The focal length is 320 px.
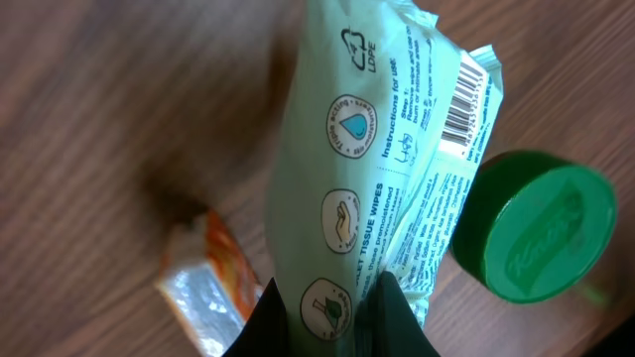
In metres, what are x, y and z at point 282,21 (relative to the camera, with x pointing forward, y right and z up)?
(0.160, -0.018, 0.079)

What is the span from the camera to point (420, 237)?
0.338 ft

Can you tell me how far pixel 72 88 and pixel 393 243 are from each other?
0.523 ft

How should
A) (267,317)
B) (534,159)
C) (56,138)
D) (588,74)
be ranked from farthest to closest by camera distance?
(588,74), (56,138), (534,159), (267,317)

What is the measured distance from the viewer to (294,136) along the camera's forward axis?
81 millimetres

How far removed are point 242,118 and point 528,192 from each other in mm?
136

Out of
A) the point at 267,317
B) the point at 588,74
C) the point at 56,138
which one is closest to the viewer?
the point at 267,317

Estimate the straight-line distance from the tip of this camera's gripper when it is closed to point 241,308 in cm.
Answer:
7.5

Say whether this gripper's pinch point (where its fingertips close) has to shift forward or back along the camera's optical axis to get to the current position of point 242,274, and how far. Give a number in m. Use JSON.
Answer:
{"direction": "forward", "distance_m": 0.076}

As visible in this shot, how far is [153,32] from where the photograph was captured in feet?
0.489

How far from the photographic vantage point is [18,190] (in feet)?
0.517

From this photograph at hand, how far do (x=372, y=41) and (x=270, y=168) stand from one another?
0.380ft

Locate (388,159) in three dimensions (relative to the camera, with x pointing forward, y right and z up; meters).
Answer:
(0.080, 0.017, 0.005)

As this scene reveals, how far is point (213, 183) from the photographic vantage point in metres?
0.179

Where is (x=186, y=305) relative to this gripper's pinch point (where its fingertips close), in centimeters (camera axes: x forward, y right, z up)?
(4.5, -5.7, -2.2)

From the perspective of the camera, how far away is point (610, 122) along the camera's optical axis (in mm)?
230

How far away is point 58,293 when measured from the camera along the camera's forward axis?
0.179 meters

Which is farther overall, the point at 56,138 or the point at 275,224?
the point at 56,138

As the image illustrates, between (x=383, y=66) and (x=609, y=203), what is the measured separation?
12.9 centimetres

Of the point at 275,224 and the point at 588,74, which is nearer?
the point at 275,224

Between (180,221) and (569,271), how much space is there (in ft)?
0.641

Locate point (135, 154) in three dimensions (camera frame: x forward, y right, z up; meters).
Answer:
(0.165, -0.094, 0.013)

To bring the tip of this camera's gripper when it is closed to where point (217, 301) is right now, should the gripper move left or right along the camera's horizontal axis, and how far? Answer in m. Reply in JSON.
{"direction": "left", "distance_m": 0.045}

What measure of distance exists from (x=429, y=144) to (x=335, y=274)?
0.160 ft

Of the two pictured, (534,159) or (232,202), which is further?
(232,202)

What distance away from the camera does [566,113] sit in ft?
0.718

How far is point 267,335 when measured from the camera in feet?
0.198
